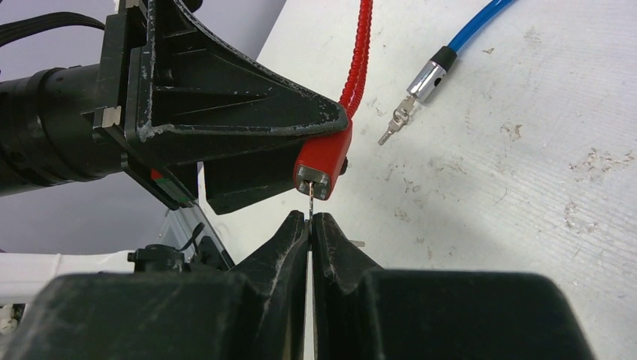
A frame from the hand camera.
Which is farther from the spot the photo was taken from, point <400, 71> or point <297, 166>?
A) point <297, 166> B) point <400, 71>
B
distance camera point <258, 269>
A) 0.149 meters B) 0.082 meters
B
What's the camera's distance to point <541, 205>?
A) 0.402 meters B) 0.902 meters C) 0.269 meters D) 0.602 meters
C
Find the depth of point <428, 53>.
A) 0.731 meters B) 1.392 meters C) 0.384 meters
C
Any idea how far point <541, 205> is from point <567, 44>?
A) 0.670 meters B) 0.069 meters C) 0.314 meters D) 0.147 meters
D
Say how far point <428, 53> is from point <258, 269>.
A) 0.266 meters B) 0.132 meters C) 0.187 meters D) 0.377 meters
D
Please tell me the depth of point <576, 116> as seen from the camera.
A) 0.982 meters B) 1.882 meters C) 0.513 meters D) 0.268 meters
D
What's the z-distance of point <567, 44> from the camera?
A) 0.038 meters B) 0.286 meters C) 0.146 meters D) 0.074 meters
B
